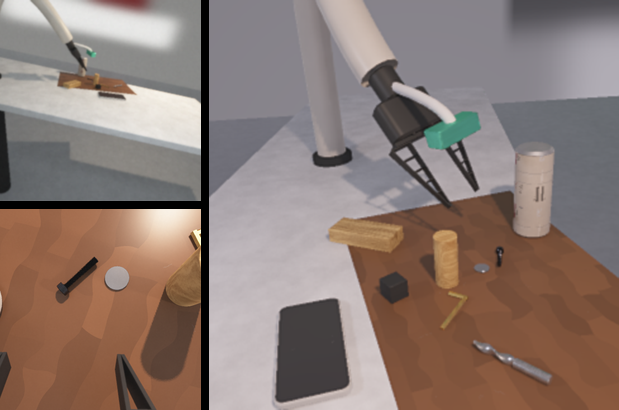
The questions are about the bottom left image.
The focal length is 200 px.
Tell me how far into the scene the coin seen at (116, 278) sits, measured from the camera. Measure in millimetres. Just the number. 171
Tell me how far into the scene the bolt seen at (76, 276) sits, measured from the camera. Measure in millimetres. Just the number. 168
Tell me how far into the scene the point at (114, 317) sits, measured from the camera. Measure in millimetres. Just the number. 169
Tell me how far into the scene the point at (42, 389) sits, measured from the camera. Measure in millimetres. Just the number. 168
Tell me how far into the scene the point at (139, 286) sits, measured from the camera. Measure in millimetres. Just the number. 171
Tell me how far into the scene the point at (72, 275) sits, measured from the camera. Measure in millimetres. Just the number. 176
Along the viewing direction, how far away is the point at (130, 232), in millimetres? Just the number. 176
